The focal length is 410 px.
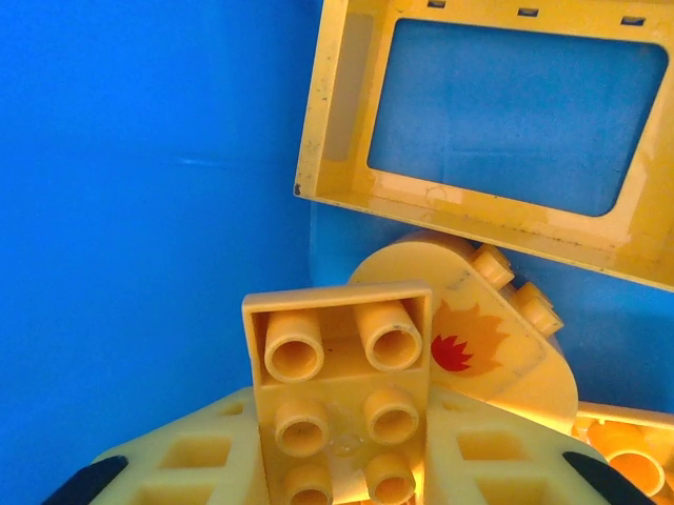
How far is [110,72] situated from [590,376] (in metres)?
0.20

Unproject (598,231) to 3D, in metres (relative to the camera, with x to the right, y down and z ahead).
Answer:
(0.070, -0.006, 0.110)

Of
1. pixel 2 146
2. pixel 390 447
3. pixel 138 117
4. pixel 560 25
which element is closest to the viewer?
pixel 390 447

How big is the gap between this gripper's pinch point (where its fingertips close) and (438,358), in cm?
2.7

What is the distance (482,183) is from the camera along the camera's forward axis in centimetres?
12.0

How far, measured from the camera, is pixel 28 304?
18.8 cm

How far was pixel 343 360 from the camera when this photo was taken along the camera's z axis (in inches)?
2.85

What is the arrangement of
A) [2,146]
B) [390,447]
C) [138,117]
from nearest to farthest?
[390,447], [138,117], [2,146]

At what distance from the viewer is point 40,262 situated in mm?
183

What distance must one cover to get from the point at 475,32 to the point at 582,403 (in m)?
0.10

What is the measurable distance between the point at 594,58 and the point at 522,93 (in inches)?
0.73

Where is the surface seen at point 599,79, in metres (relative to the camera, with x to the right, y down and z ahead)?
(0.069, -0.046, 0.107)

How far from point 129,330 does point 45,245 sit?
0.06m

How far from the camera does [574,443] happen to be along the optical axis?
64 mm

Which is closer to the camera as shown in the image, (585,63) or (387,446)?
(387,446)

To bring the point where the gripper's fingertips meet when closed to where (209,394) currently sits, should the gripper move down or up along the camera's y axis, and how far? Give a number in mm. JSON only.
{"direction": "down", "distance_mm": 22}

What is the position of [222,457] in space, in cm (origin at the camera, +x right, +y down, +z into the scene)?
(-2.0, 3.6, 7.1)

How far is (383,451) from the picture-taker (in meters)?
0.08

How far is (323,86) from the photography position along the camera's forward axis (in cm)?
11.0

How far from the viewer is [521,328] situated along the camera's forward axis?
94 mm

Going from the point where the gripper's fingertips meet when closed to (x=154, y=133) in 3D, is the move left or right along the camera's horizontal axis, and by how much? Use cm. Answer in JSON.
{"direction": "left", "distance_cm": 7.1}

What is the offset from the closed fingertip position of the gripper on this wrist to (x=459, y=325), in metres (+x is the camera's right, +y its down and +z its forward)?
(0.028, -0.018, 0.005)

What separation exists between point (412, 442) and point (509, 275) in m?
0.05

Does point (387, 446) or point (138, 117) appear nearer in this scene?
point (387, 446)

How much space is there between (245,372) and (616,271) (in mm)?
126

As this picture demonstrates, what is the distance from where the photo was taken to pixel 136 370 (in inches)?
6.91

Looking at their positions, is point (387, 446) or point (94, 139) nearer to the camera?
point (387, 446)
